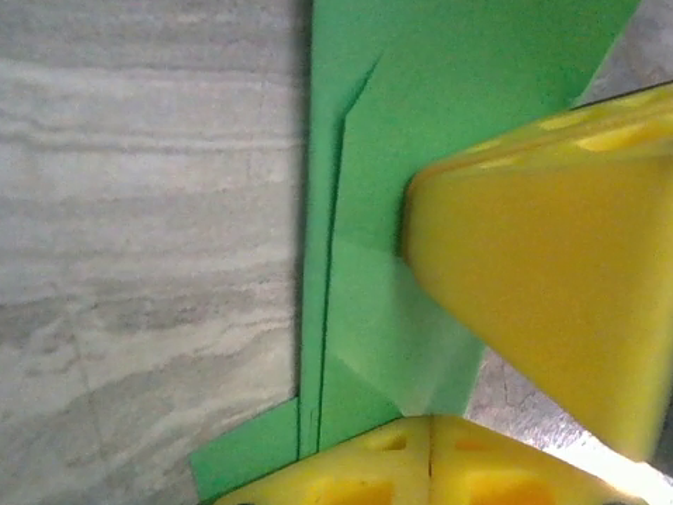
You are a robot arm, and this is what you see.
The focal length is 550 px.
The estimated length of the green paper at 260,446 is 1.3cm.
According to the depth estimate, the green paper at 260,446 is 7.1cm from the camera.
